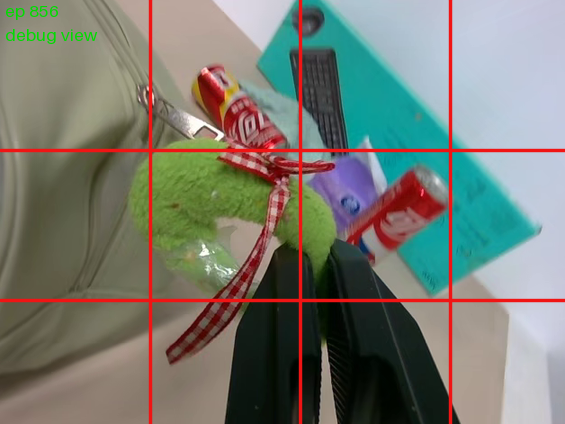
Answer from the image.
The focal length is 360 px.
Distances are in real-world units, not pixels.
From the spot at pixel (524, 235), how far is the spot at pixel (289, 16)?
0.475 m.
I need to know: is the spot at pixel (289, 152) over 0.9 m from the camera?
Nope.
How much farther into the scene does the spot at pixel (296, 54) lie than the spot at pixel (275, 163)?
0.497 m.
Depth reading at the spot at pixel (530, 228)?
0.415 m.
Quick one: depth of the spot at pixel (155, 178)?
0.091 m.
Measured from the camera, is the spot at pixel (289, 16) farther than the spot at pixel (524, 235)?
Yep.
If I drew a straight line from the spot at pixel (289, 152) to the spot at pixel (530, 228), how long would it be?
0.302 m.
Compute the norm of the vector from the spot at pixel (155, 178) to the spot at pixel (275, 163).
0.031 m.
